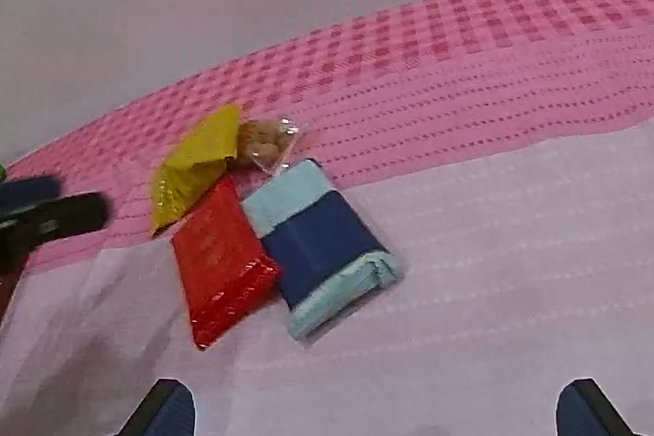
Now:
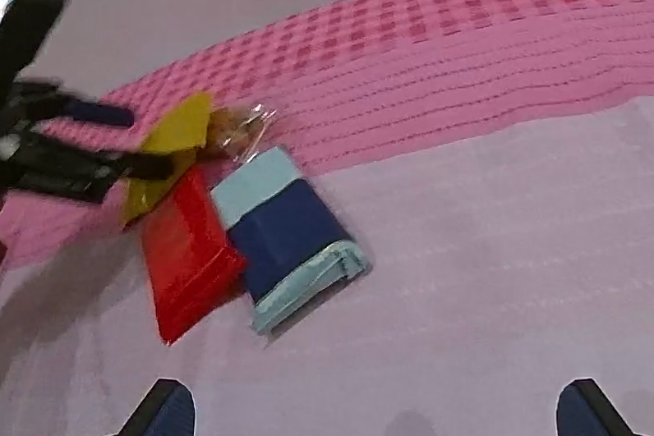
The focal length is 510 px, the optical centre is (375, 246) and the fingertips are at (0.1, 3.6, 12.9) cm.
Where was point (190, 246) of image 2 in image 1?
[223, 254]
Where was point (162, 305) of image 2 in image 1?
[196, 311]
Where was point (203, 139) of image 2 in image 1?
[233, 151]
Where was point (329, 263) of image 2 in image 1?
[364, 273]
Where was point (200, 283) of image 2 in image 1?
[234, 291]
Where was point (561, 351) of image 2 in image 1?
[582, 360]
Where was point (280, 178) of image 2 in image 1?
[313, 190]
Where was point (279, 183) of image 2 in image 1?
[312, 195]
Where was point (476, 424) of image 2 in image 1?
[497, 429]
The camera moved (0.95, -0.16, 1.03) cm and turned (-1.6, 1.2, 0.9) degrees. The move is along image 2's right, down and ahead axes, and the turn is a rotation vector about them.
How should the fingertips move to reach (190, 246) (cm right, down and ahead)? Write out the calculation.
Same point in image 1: (223, 254)
Lens distortion: too large to triangulate
Depth by eye ~ 25.5 cm
Right of the camera ~ -9.7 cm
Down from the camera ~ 0.0 cm
Offset = (right, down, depth) - fingertips = (-9.7, 0.0, 25.5) - (0.1, 3.6, 12.9) = (-9.8, -3.6, 12.6) cm
Would closing now pinch that exact spot? no
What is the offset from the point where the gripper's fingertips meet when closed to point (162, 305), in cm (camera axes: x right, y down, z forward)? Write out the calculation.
Same point in image 1: (196, 311)
Lens distortion: too large to triangulate
Depth by eye ~ 24.7 cm
Right of the camera ~ -11.1 cm
Down from the camera ~ 3.1 cm
Offset = (right, down, depth) - fingertips = (-11.1, 3.1, 24.7) - (0.1, 3.6, 12.9) = (-11.2, -0.5, 11.8) cm
Would closing now pinch that exact spot? no
